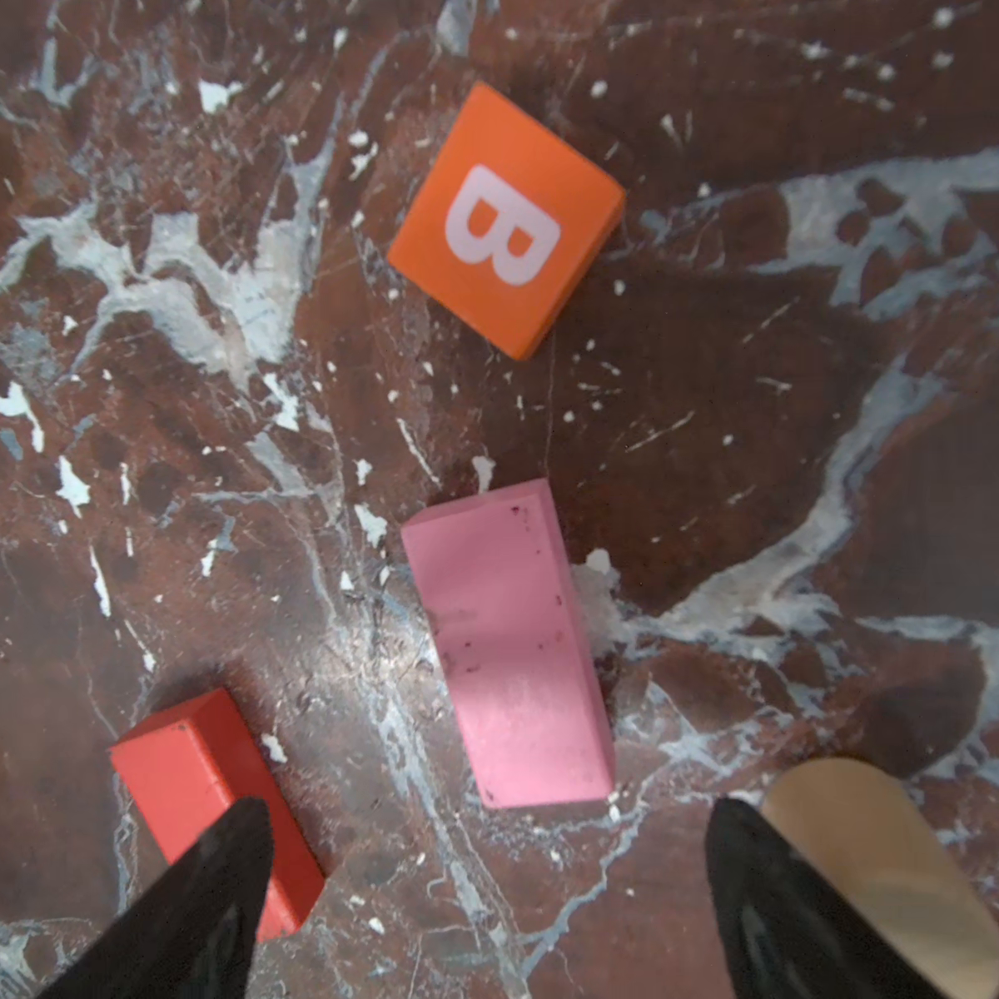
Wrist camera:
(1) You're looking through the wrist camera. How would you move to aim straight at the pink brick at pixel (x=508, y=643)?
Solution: 0.6 centimetres to the right; 1.4 centimetres up.
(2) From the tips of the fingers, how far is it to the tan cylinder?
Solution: 6.6 centimetres.
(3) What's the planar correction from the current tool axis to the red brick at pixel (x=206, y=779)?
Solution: 6.7 centimetres to the left; 3.2 centimetres down.
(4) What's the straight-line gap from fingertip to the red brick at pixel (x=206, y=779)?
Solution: 8.2 centimetres.
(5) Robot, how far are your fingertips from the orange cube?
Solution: 9.5 centimetres.
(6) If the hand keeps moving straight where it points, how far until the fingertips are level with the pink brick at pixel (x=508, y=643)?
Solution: 2.7 centimetres.
